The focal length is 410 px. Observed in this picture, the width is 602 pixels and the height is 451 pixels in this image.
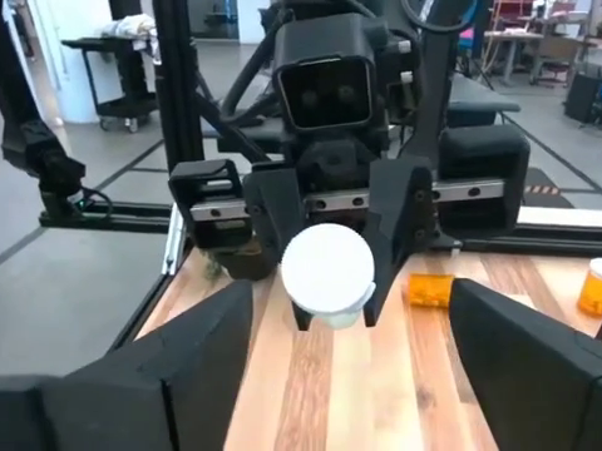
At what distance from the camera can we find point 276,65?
0.636ft

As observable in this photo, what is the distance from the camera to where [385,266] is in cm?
17.1

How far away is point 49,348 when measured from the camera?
154.7cm

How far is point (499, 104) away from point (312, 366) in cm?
79.8

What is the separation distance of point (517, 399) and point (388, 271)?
10.1 cm

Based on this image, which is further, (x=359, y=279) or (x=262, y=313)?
(x=262, y=313)

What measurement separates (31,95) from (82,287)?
146.5 cm

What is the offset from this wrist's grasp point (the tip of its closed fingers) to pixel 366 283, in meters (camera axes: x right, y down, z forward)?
(0.004, -0.003, 0.007)

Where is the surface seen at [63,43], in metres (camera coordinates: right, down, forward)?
(-2.041, -1.568, 3.542)

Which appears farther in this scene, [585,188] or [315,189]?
[585,188]

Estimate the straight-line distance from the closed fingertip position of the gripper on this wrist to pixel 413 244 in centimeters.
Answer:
11.3

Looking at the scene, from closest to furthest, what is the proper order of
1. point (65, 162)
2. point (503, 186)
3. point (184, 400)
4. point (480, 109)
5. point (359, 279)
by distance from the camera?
point (184, 400)
point (359, 279)
point (503, 186)
point (65, 162)
point (480, 109)

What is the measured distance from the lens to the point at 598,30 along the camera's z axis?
4.29 meters

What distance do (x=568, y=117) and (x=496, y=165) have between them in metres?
5.37

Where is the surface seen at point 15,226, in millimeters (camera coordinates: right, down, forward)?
(-1634, 5, 2367)

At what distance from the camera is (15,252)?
212.2 cm

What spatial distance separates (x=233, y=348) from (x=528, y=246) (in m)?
0.66

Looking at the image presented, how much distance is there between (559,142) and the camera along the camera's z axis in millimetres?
3765

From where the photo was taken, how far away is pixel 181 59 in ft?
1.80

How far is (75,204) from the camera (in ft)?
2.33

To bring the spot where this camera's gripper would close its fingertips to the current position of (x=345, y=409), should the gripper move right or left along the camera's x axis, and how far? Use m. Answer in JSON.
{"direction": "right", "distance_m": 0.030}

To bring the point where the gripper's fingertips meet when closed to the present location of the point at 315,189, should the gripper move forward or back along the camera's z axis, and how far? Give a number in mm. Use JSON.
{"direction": "forward", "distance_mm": 121}

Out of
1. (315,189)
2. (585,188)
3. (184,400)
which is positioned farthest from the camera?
(585,188)

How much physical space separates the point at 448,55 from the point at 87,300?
1789 mm

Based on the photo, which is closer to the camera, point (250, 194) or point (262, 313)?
point (250, 194)

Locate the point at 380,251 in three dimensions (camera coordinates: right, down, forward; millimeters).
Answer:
(35, 11, 175)

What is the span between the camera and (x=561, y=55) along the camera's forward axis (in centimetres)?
466.4
